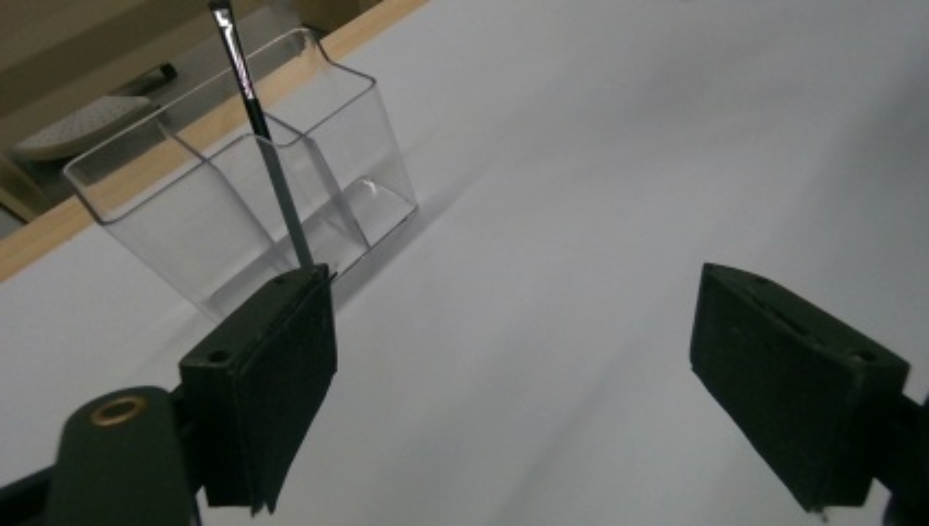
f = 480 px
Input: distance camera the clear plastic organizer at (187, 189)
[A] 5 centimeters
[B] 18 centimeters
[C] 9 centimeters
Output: B
